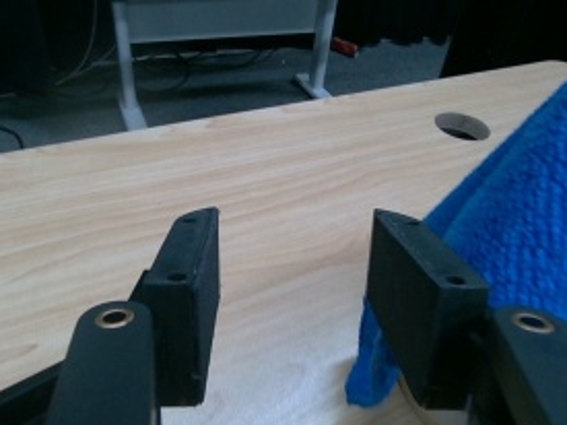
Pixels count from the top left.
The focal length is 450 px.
the camera and the spot at pixel [314, 110] less than 20cm apart?
=> No.
At what distance from the camera does the spot at pixel [535, 345] appear in cm? Digits only.
=> 6.3
Work out how far the spot at pixel [3, 287] is from the camera's viewpoint. In cm, please. Digits only.
=> 23.2
How much depth separates the spot at pixel [11, 21] from the spot at pixel [213, 5] in cm? Digits only.
=> 27.8
please estimate depth for the spot at pixel [178, 347]
In cm, please. Digits only.
=> 7.5
